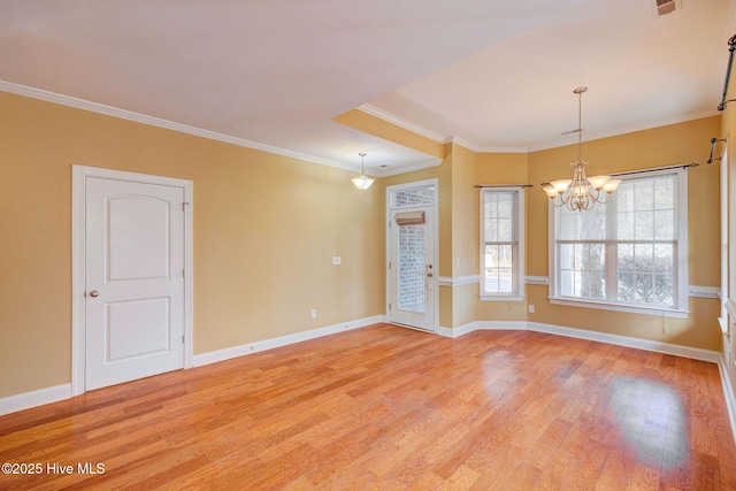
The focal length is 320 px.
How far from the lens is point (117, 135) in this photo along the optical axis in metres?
3.25

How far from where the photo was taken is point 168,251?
3570mm

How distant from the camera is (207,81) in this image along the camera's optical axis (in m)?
2.69

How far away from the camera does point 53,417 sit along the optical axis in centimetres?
261

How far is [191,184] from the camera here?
3.72 m

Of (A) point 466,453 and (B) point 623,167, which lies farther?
(B) point 623,167

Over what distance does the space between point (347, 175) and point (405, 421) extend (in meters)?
3.89

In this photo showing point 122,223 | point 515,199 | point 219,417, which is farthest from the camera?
point 515,199

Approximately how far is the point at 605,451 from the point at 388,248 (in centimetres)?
408

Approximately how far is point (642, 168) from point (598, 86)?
1.75m

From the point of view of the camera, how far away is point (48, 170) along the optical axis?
9.47ft

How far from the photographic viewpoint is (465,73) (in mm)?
2986

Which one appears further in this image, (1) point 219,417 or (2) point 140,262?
(2) point 140,262

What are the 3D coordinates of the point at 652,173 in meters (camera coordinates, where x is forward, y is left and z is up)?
(4.17, -3.71, 0.95)

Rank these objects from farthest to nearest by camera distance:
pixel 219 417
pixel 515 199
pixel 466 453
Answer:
pixel 515 199 > pixel 219 417 > pixel 466 453

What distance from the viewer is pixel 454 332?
15.9 feet

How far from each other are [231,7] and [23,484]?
3.06 metres

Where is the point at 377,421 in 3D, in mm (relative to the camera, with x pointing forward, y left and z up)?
(2564, -78, -1411)

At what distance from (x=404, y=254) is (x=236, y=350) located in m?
3.02

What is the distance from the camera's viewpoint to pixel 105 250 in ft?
10.4

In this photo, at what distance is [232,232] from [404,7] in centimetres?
316

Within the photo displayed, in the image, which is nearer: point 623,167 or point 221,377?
point 221,377

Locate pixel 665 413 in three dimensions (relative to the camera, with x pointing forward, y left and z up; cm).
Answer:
(267, -248, -140)
